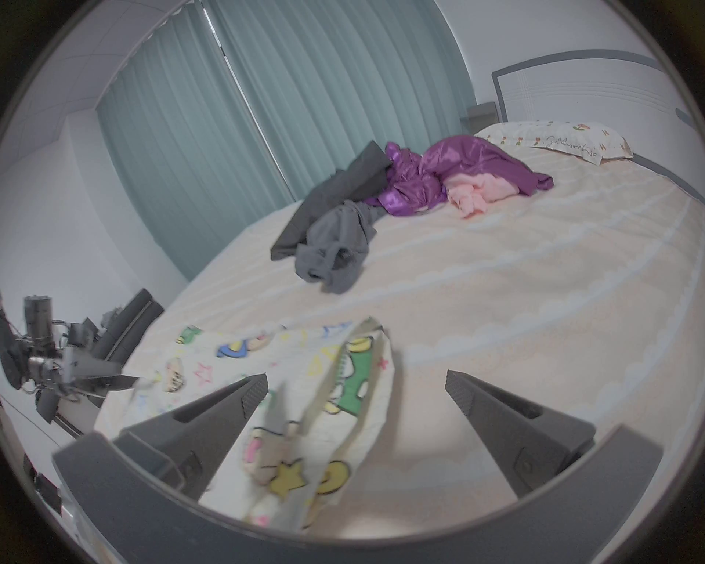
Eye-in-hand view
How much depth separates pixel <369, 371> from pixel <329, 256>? 12.5cm
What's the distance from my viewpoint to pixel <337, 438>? 7.4cm
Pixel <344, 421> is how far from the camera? 8.1cm
